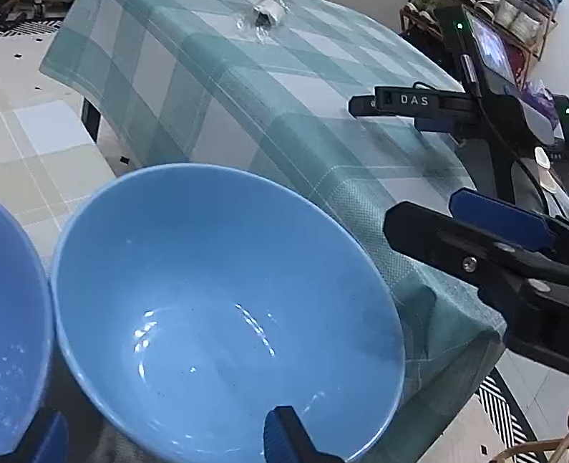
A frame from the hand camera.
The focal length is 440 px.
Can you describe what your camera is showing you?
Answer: A glossy light blue bowl sits close to my black gripper, with part of a darker blue bowl on the left and a table draped in a checked blue-green and white cloth behind.
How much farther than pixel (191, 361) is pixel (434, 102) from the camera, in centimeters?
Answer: 9.7 cm.
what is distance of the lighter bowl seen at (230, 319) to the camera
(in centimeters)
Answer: 24.5 cm.
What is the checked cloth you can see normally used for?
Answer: It is normally used to cover and protect a table.
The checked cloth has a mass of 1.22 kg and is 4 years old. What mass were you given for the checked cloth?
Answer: The checked cloth has a mass of 1.22 kg.
